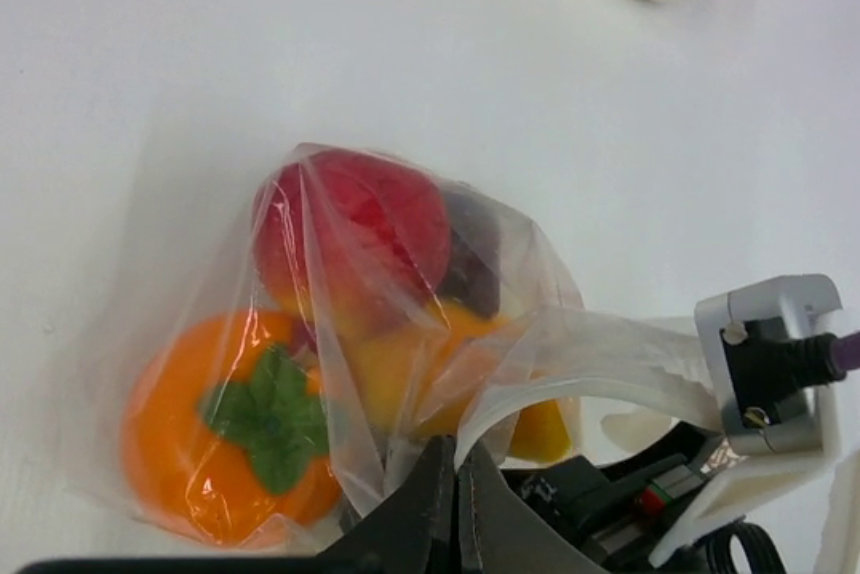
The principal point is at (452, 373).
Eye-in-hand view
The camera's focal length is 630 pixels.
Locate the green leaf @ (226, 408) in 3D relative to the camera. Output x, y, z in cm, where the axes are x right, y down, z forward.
-7.4, 1.1, 20.2

